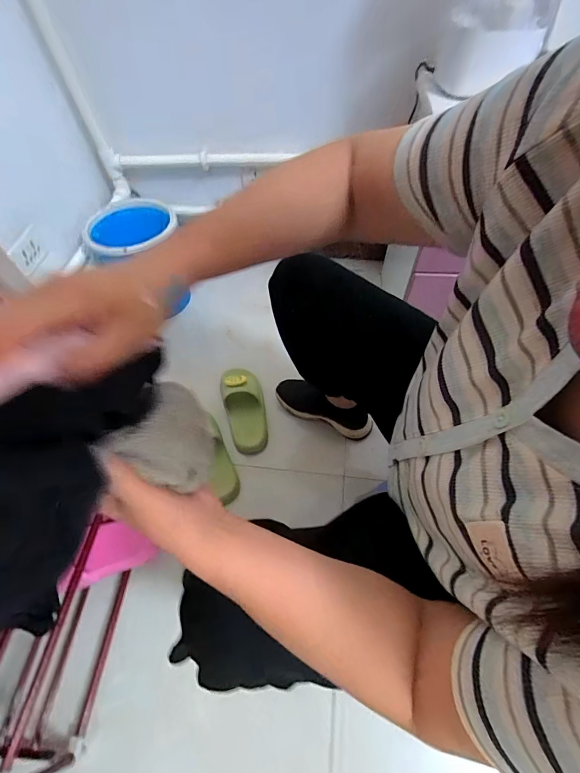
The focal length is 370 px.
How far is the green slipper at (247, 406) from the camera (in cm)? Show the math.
Opposite edges: (236, 368), (255, 455)
Actual size across the line of sight ≈ 22.0 cm
Size in the image = √((255 − 236)² + (455 − 368)²) = 89 px
Distance from the camera = focal length × actual size ÷ size in the image = 370 × 22.0 ÷ 89 = 91.5 cm
